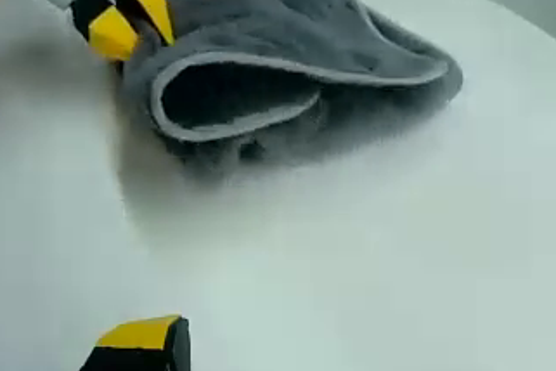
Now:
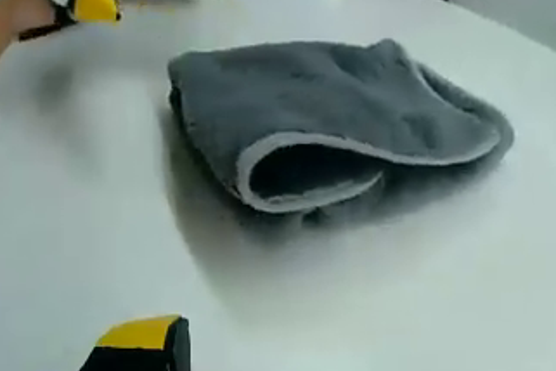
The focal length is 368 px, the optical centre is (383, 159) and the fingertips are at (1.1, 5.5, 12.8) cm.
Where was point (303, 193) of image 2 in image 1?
[232, 121]
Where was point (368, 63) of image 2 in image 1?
[315, 2]
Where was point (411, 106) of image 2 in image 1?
[355, 44]
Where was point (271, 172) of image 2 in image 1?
[192, 97]
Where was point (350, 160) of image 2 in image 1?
[279, 81]
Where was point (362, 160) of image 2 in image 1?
[292, 81]
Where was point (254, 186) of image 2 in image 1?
[173, 111]
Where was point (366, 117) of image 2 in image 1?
[306, 46]
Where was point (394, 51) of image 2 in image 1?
out of view
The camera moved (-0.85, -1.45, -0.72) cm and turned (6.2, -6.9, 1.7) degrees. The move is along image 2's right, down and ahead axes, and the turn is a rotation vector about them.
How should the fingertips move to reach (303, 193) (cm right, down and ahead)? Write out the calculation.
In image 1: (232, 121)
Lens distortion: too large to triangulate
Depth by eye ~ 16.3 cm
Right of the camera = (x - centre x) * depth / focal length = (303 - 383) * 16.3 / 368 = -3.5 cm
Down from the camera = (y - centre y) * depth / focal length = (193 - 159) * 16.3 / 368 = 1.5 cm
Offset = (right, down, depth) - fingertips = (-3.5, 1.5, 16.3) - (1.1, 5.5, 12.8) = (-4.6, -4.0, 3.5) cm
Between the fingers? no
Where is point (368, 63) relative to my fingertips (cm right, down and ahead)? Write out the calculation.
In image 1: (315, 2)
Lens distortion: too large to triangulate
Depth by eye ~ 30.9 cm
Right of the camera = (x - centre x) * depth / focal length = (368 - 383) * 30.9 / 368 = -1.3 cm
Down from the camera = (y - centre y) * depth / focal length = (63 - 159) * 30.9 / 368 = -8.1 cm
Offset = (right, down, depth) - fingertips = (-1.3, -8.1, 30.9) - (1.1, 5.5, 12.8) = (-2.4, -13.6, 18.1) cm
Between the fingers? no
